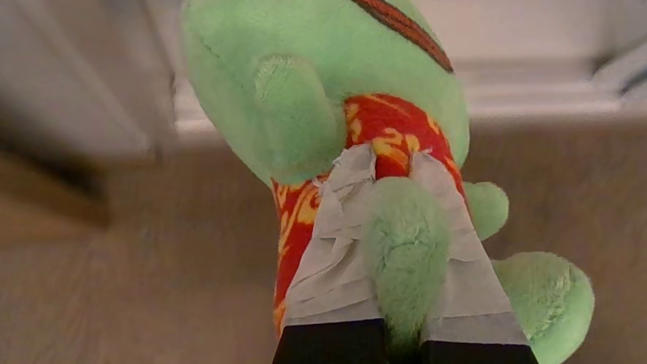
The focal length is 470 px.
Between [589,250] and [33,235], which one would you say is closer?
[33,235]

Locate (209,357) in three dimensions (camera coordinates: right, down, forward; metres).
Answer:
(-0.168, 0.261, 0.705)

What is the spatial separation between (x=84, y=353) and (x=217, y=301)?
197 mm

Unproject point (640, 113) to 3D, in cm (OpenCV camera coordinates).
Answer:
(59.6, -12.8, 85.8)

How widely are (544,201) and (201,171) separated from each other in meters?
0.600

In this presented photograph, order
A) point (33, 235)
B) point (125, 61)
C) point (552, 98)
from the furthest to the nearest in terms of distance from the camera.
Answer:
point (552, 98) → point (33, 235) → point (125, 61)

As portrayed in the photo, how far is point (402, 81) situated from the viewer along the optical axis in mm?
156

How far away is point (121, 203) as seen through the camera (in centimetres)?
73.2

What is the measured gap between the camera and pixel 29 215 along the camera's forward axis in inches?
20.00

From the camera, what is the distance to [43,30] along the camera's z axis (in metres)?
0.390

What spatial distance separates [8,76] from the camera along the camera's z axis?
44.6cm

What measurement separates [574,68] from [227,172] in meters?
0.631

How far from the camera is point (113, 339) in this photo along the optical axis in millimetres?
691

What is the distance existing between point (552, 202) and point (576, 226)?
2.35 inches

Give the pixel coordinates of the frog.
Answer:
(310, 46)

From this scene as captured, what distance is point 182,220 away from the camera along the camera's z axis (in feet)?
2.430

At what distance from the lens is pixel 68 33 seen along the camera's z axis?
0.403 metres

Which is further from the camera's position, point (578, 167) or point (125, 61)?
point (578, 167)
